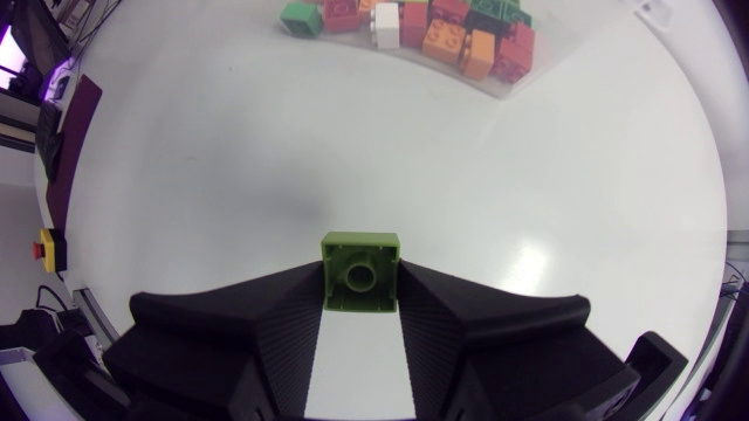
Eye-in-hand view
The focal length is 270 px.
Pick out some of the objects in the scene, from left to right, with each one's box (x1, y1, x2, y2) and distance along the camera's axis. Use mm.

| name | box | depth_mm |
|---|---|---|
| red toy brick | [323, 0, 360, 33] | 173 |
| white toy brick | [370, 2, 400, 49] | 168 |
| red toy brick | [400, 2, 428, 49] | 156 |
| orange toy brick | [421, 19, 466, 64] | 161 |
| orange toy brick | [460, 29, 495, 81] | 165 |
| red toy brick | [490, 39, 532, 83] | 142 |
| red toy brick | [507, 21, 535, 51] | 113 |

